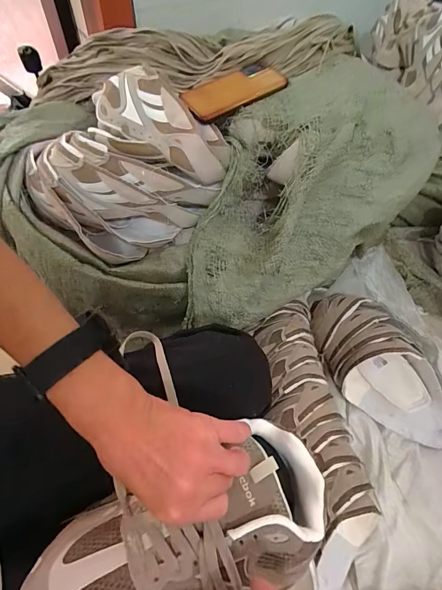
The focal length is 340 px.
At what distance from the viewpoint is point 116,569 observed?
0.269 m

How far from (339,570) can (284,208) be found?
22.81 inches

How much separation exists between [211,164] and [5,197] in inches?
12.13

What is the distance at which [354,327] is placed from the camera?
0.663 meters

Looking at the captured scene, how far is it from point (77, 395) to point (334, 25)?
61.5cm

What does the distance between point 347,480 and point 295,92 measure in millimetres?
583

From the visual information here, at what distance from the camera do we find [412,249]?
87.9 cm

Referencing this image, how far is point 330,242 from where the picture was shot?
1.766 feet

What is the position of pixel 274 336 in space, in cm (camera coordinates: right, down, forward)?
(9.9, 7.5, 63.1)

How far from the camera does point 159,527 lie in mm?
285

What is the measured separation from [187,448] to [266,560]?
0.399 ft

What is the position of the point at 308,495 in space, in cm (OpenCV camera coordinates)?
(7.9, 17.9, 31.9)

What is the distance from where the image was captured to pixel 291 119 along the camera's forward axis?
499 millimetres

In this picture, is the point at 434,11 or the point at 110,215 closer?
the point at 110,215

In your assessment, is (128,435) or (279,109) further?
(279,109)

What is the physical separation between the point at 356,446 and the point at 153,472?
540mm

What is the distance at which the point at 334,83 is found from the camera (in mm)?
481

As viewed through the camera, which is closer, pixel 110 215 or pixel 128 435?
pixel 128 435

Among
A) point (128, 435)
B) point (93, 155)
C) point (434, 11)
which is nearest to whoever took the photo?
point (128, 435)

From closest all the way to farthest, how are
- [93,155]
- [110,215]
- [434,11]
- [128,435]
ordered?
[128,435]
[93,155]
[110,215]
[434,11]

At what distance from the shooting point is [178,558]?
27.4 centimetres

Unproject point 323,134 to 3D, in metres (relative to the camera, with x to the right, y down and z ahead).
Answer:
(0.147, -0.232, 0.465)

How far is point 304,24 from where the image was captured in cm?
50.6
